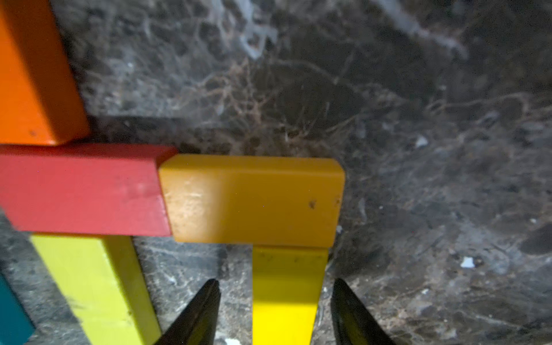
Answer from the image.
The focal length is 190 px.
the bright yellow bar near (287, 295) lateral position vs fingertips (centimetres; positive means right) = +0.5
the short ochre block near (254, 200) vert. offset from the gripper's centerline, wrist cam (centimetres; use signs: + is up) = +5.0
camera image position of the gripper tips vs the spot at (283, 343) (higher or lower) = higher
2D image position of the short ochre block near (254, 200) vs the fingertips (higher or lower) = higher
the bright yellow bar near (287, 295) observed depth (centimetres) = 8.3
